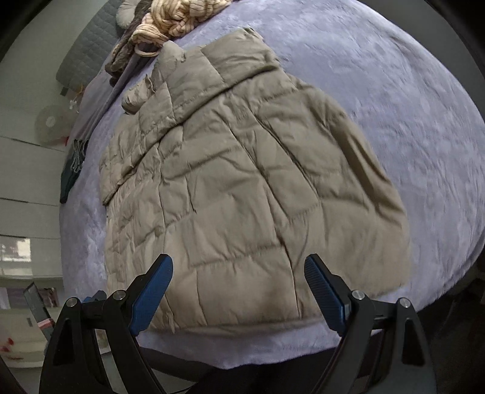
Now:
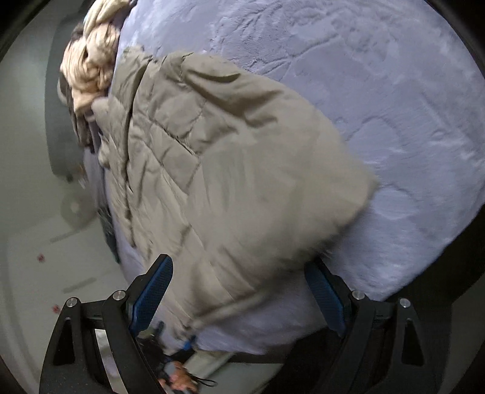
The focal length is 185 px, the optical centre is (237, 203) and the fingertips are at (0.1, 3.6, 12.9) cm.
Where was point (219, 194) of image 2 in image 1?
[340, 242]
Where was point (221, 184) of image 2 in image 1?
[346, 236]
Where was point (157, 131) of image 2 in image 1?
[269, 139]
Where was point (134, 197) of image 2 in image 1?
[160, 164]
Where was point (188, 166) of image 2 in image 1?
[305, 198]
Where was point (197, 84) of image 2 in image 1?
[355, 153]
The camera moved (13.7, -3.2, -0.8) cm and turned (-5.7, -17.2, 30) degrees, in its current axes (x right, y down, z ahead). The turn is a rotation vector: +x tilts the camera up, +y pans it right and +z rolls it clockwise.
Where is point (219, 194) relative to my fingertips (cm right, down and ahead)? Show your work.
In image 1: (340, 242)
Lens distortion: too large to triangulate
Estimated depth ≈ 11.8 cm
Right of the camera = (x − centre x) × depth / focal length = (219 − 237) × 11.8 / 185 = -1.1 cm
Down from the camera = (y − centre y) × depth / focal length = (194 − 203) × 11.8 / 185 = -0.6 cm
From the fingertips = (right, down, depth) − fingertips = (-1.1, -0.6, 11.8) − (0.1, 3.6, 12.9) = (-1.2, -4.2, -1.1) cm
If I closed now, would that point be between the fingertips? no
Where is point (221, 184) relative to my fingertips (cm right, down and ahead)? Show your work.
In image 1: (346, 236)
Lens distortion: too large to triangulate
Estimated depth ≈ 11.7 cm
Right of the camera = (x − centre x) × depth / focal length = (221 − 237) × 11.7 / 185 = -1.0 cm
Down from the camera = (y − centre y) × depth / focal length = (184 − 203) × 11.7 / 185 = -1.2 cm
From the fingertips = (right, down, depth) − fingertips = (-1.0, -1.2, 11.7) − (0.1, 3.6, 12.9) = (-1.1, -4.8, -1.2) cm
If I closed now, would that point be between the fingertips? no
